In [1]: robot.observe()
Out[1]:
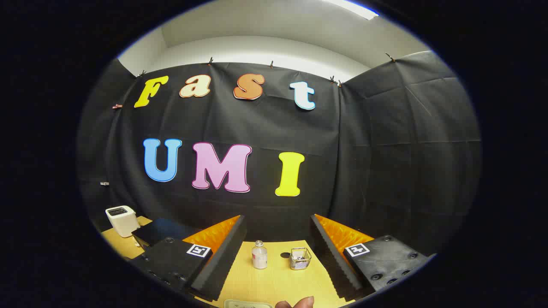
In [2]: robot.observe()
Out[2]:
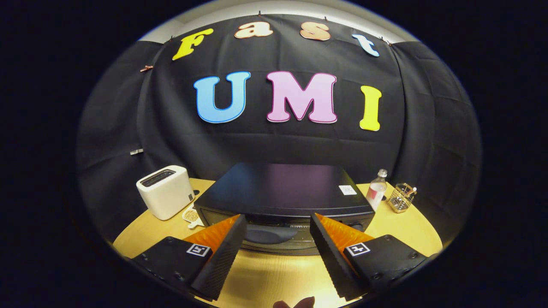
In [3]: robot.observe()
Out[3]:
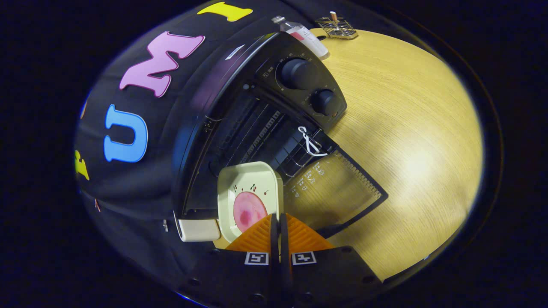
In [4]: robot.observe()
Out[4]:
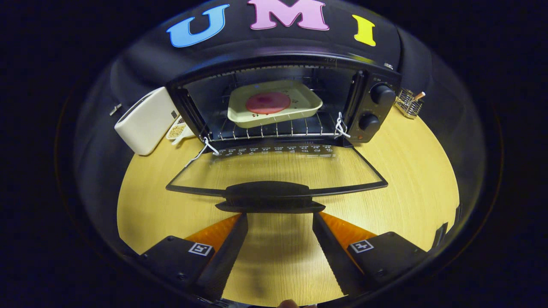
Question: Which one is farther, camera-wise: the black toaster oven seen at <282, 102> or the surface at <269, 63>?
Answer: The black toaster oven seen at <282, 102>

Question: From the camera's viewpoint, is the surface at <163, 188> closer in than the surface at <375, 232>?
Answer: Nope

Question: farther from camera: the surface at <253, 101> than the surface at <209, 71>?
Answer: Yep

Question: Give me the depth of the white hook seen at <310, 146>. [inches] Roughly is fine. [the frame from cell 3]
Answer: 7 inches

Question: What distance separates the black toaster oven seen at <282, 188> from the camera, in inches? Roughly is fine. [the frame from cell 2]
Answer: 11 inches

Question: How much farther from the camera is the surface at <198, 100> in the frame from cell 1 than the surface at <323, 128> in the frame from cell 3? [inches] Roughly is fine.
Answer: 22 inches

